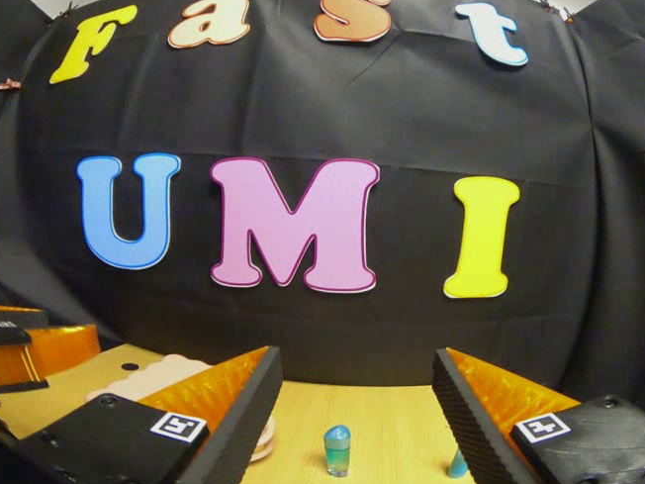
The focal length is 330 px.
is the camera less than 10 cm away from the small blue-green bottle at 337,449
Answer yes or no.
No.

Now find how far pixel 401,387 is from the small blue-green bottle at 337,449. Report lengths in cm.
approx 44.4 cm

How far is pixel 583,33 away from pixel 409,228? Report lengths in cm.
Approximately 106.1 cm.

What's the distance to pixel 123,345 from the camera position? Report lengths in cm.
It's roughly 80.8 cm from the lens.

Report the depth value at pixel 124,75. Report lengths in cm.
59.5 cm from the camera.

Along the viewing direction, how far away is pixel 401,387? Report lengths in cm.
Around 74.3 cm.

